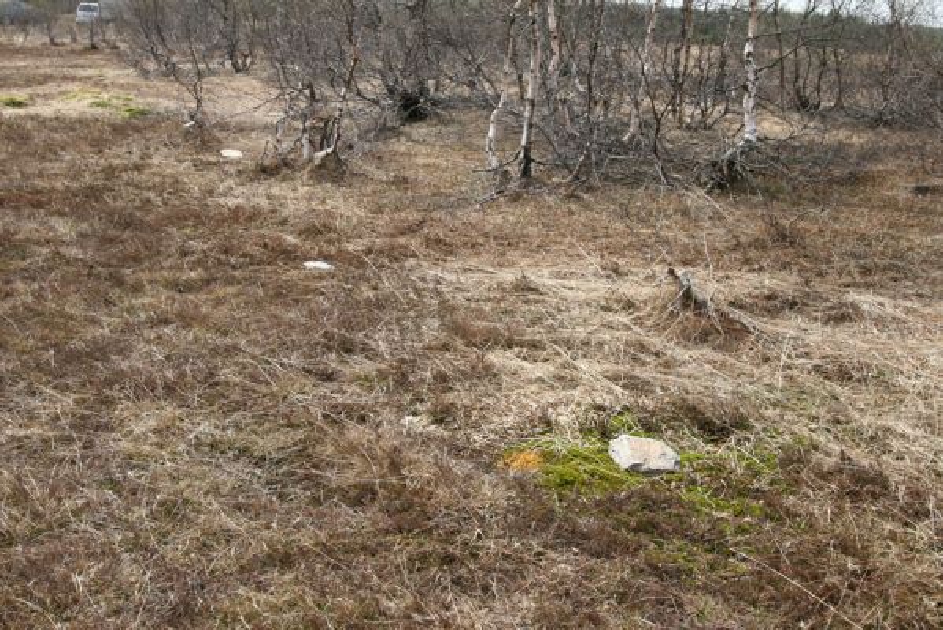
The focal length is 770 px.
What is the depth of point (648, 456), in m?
3.457
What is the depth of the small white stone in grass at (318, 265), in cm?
607.0
